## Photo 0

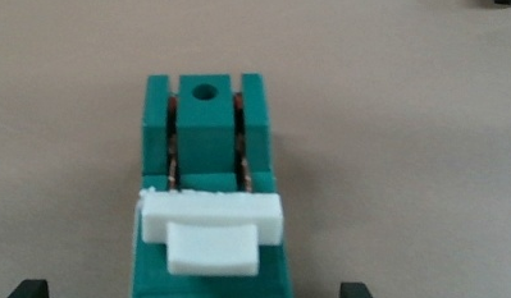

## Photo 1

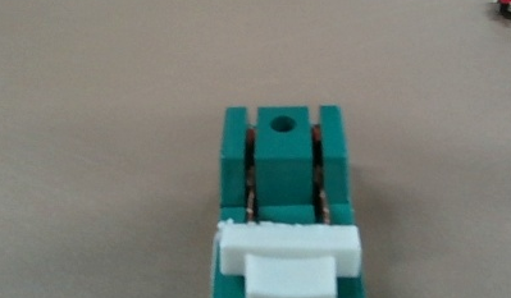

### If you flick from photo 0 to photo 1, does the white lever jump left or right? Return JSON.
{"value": "right"}

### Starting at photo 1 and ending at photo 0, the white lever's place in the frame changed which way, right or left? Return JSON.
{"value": "left"}

